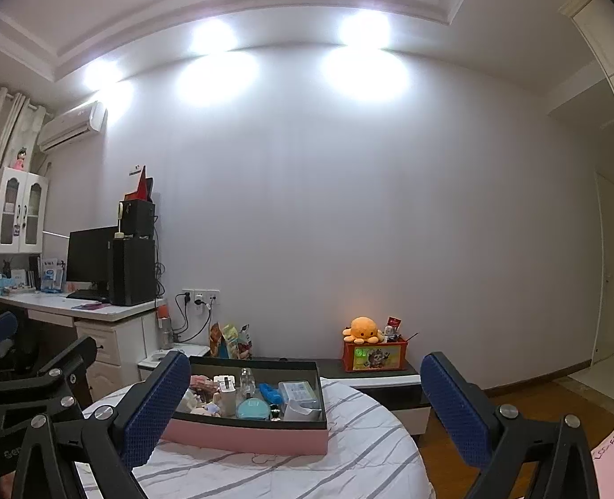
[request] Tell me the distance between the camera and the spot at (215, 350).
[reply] 4.4 feet.
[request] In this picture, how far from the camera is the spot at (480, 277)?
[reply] 5.0 feet.
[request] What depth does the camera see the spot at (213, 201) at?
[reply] 5.2 feet.
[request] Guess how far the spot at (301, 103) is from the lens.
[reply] 5.3 feet.
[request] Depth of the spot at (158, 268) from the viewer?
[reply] 5.1 feet.
